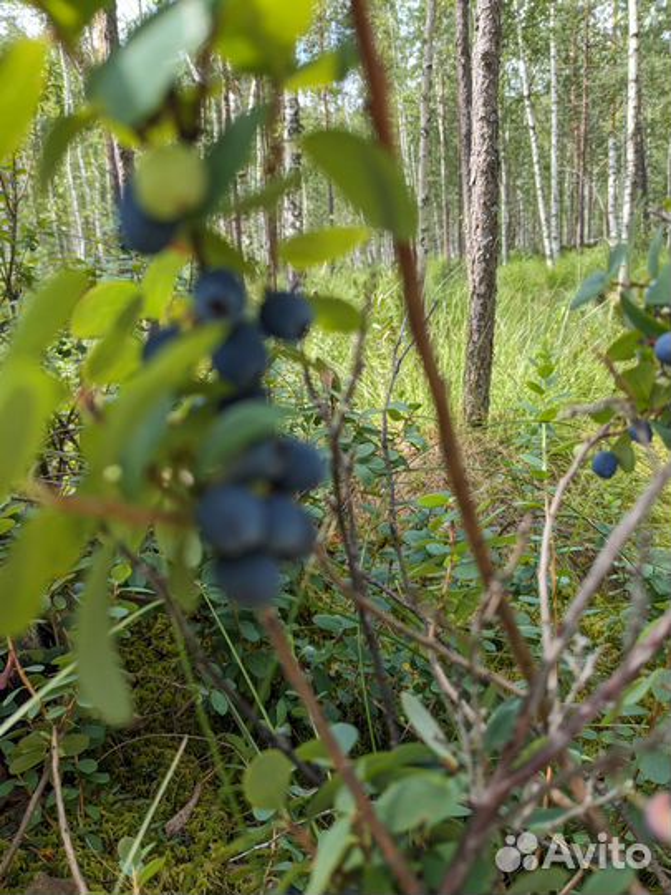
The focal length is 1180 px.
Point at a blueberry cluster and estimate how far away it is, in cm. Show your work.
Position in the image: (264, 468)
Edge pixels: (131, 186), (277, 590)
Size in pixels = sqrt((277 - 131)^2 + (590 - 186)^2) = 430 px
Actual size: about 6.9 cm
Distance = focal length * actual size / size in pixels = 1180 * 6.9 / 430 = 18.9 cm
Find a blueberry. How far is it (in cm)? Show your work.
Position in the image: (143, 227)
Edge pixels: (120, 203), (164, 247)
Size in pixels = sqrt((164 - 120)^2 + (247 - 203)^2) = 62 px
Actual size: about 1.0 cm
Distance = focal length * actual size / size in pixels = 1180 * 1.0 / 62 = 19.0 cm
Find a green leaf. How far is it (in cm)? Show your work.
Position in the image: (100, 647)
Edge pixels: (98, 551), (108, 723)
Size in pixels = sqrt((108 - 98)^2 + (723 - 551)^2) = 172 px
Actual size: about 2.7 cm
Distance = focal length * actual size / size in pixels = 1180 * 2.7 / 172 = 18.5 cm
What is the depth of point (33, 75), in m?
0.188
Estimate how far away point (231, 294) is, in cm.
19.3
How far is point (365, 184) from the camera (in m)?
0.188
